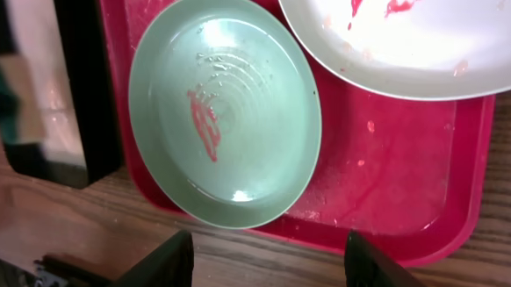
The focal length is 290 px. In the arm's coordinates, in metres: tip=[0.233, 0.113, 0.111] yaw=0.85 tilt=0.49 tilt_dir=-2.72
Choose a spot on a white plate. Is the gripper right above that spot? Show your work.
White plate: at (412, 35)
Going straight down, the gripper lands at: (344, 154)
Gap right in the picture ≈ 0.035 m
Gap up in the picture ≈ 0.077 m
Picture right, in the arm's axes = (cos(yaw), sin(yaw)) = (cos(0.85), sin(0.85)) = (0.660, 0.751)
Picture up, in the arm's axes = (-sin(yaw), cos(yaw)) = (-0.751, 0.660)
Move = gap right × picture right + gap up × picture up = 0.035 × (0.660, 0.751) + 0.077 × (-0.751, 0.660) = (-0.035, 0.077) m
Goal = tip + move = (0.233, 0.113) + (-0.035, 0.077) = (0.198, 0.190) m
Length of the move = √((-0.035)² + 0.077²) = 0.085 m
Lined up (within 0.02 m)? 0.085 ≥ 0.02, so no
